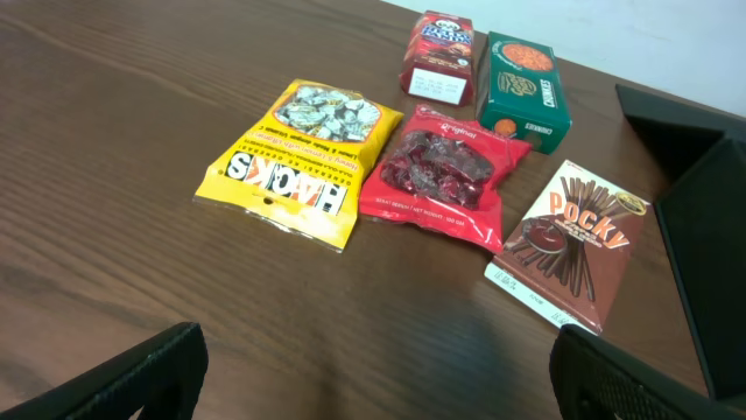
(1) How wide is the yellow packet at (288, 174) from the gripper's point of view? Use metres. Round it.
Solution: 0.10 metres or so.
